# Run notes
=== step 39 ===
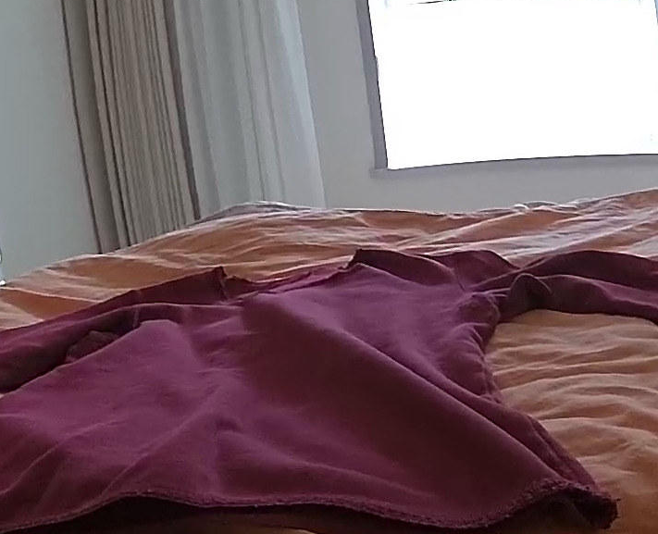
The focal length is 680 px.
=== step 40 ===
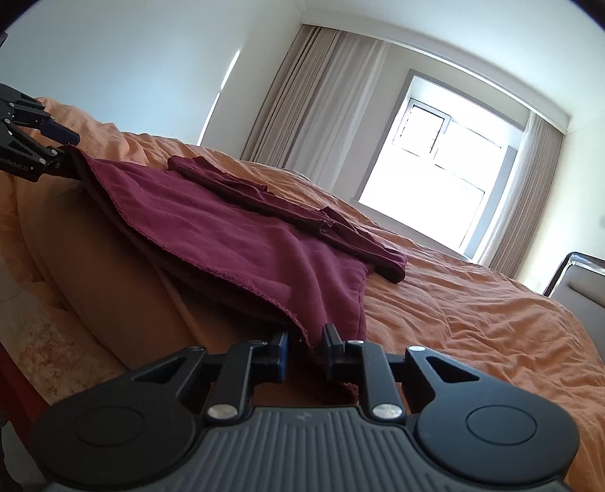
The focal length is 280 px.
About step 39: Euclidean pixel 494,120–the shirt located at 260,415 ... 3.15 metres
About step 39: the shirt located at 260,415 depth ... 0.41 metres
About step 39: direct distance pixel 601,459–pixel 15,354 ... 0.49 metres
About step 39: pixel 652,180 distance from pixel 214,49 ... 2.01 metres
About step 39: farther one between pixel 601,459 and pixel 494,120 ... Pixel 494,120
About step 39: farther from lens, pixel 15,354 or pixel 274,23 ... Pixel 274,23
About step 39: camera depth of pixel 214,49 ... 2.94 metres
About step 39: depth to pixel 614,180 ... 2.83 metres
